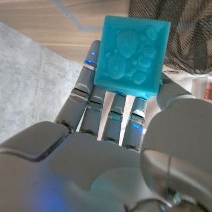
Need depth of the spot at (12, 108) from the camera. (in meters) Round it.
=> 0.43
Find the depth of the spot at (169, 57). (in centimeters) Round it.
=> 33
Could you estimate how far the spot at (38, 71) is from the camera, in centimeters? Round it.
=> 49
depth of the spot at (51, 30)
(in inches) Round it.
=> 14
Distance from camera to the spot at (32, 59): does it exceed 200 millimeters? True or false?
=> true
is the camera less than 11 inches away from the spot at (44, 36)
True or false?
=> false
